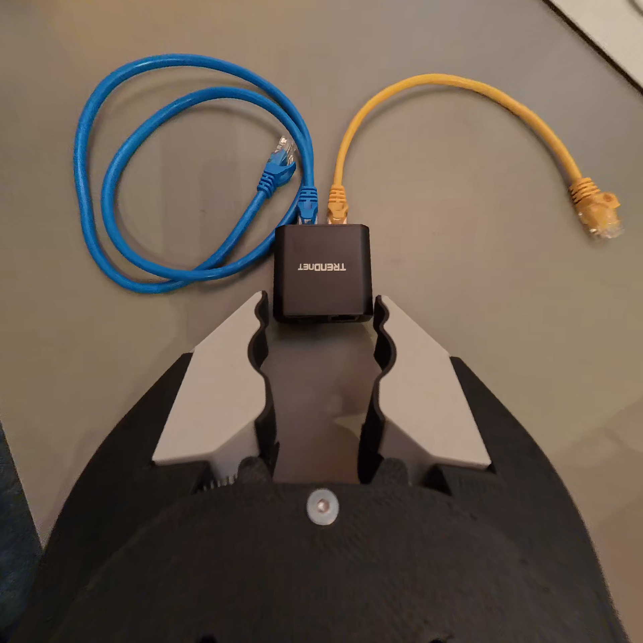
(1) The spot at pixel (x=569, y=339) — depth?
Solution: 155 mm
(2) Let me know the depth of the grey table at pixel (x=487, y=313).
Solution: 158 mm
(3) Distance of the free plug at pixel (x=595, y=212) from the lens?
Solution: 162 mm
